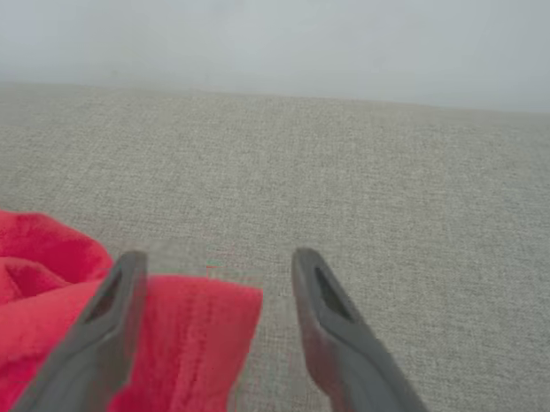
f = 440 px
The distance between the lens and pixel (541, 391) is 15.7 cm.
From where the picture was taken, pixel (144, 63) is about 45.2 cm away.
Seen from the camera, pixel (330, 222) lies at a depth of 21.3 cm.
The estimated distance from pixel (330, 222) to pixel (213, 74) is 29.3 cm.
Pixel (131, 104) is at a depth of 30.3 cm.
